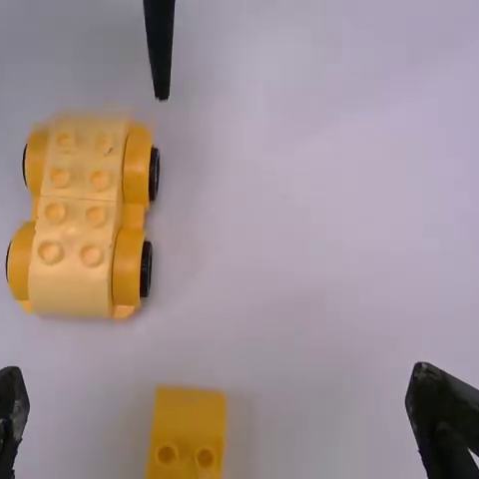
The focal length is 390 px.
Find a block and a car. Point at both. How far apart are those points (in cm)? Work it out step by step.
Block: pixel (186, 429), depth ≈ 16.3 cm
Car: pixel (76, 214), depth ≈ 16.1 cm
Difference across the image ≈ 10.1 cm
Depth difference = 16.3 - 16.1 = 0.2 cm
Distance = √(difference across the image² + depth difference²) = √(10.1² + 0.2²) = 10.1 cm
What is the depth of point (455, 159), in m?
0.23
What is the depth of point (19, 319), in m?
0.19
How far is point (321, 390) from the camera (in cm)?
19.4
